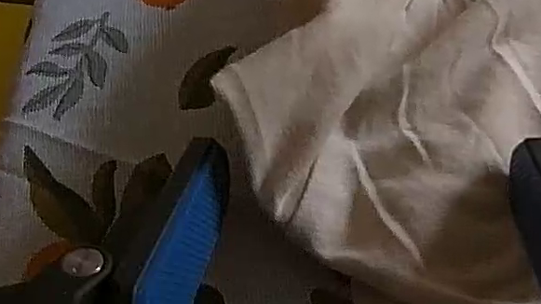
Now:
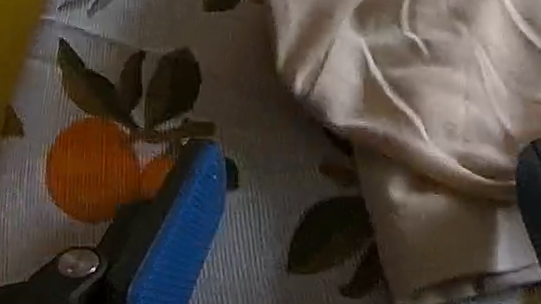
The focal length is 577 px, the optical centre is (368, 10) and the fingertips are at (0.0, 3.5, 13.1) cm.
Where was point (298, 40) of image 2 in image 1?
[274, 164]
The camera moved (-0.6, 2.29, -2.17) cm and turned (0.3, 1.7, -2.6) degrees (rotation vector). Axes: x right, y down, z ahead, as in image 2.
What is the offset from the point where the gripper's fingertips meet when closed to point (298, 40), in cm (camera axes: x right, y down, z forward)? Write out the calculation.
Match in image 1: (274, 164)
Lens distortion: small
With the camera's turn undone = (274, 164) rotated by (-0.3, -1.7, 2.6) degrees = (249, 163)
Parallax in y = 163 - 40 = 123 px
Pixels from centre = 163 - 10 = 153 px
Depth = (focal length * move down - pixels from centre * move ahead) / parallax = (577 * 2.29 - 153 * (-2.17)) / 123 = (1321.33 - (-332.01)) / 123 = 1653.34 / 123 = 13.4 cm
Right of the camera = (x - centre x) * depth / focal length = (298 - 368) * 13.4 / 577 = -1.6 cm
Down from the camera = (y - centre y) * depth / focal length = (40 - 10) * 13.4 / 577 = 0.7 cm
Offset = (right, down, depth) - fingertips = (-1.6, 0.7, 13.4) - (0.0, 3.5, 13.1) = (-1.6, -2.8, 0.3) cm
Between the fingers? no
